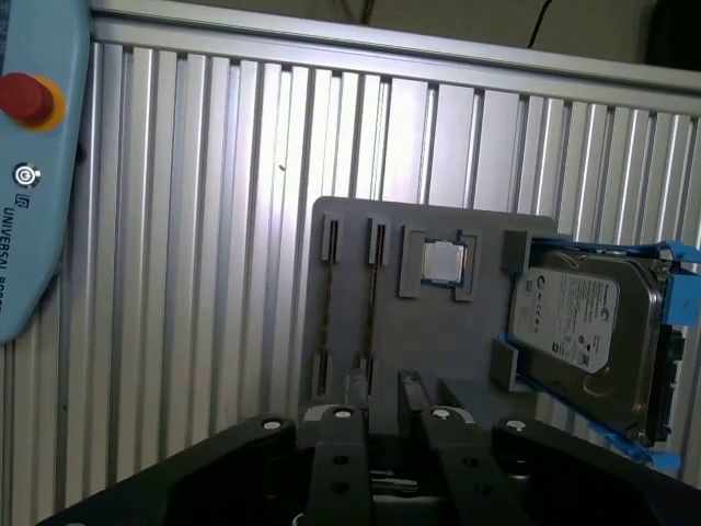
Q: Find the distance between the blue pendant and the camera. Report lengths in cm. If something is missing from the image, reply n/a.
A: Roughly 29.6 cm.
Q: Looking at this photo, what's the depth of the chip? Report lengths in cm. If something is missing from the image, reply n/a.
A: Roughly 35.1 cm.
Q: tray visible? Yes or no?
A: Yes.
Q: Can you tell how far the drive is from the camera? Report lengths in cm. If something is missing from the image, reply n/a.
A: Roughly 27.0 cm.
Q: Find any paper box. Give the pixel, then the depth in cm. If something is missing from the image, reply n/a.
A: n/a
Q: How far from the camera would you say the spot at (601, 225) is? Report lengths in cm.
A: Roughly 37.8 cm.
